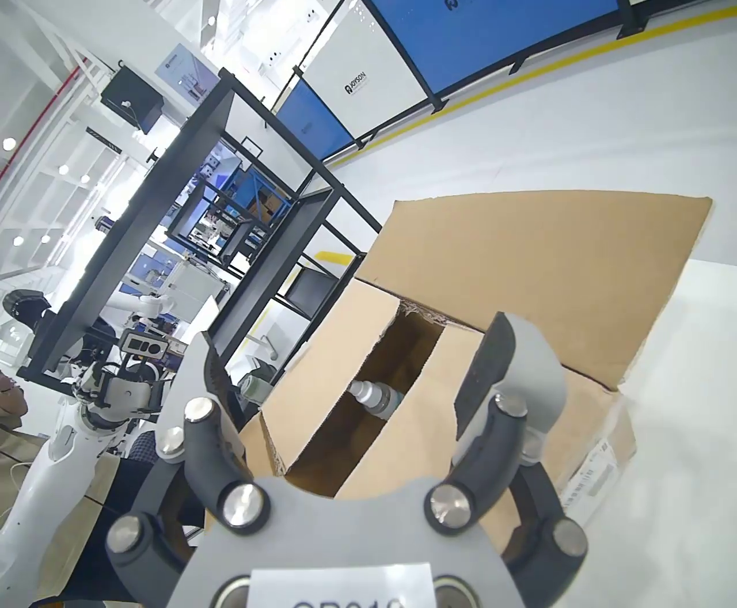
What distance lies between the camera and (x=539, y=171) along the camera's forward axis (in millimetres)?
1297

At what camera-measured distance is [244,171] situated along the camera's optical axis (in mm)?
2877

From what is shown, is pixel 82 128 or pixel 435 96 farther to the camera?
pixel 82 128

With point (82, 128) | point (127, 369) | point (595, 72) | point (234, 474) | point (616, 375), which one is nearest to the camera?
point (234, 474)

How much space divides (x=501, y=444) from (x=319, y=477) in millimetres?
331

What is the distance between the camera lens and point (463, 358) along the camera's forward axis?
8.01 inches

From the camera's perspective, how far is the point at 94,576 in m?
0.516

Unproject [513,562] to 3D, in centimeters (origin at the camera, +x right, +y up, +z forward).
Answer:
(3.6, -6.0, 6.1)

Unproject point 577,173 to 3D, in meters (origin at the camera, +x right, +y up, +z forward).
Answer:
(0.935, 0.556, 1.140)

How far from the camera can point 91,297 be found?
1.924ft

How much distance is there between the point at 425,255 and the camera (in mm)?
290

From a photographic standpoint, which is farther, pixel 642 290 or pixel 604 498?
pixel 604 498

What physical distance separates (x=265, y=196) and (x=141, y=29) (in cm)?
187.6

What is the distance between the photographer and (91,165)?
3.515m

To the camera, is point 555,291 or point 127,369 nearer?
point 555,291

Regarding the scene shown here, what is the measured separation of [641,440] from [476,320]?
0.587ft

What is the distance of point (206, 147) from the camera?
0.721 m

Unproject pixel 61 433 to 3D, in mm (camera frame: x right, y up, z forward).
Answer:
(-465, -202, 399)

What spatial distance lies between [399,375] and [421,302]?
196 mm

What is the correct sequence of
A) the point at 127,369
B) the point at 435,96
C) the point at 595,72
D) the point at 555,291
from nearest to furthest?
the point at 555,291, the point at 127,369, the point at 595,72, the point at 435,96

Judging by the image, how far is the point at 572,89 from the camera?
141.6cm

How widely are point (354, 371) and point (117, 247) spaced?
1.962 feet

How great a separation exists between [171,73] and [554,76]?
129.79 inches
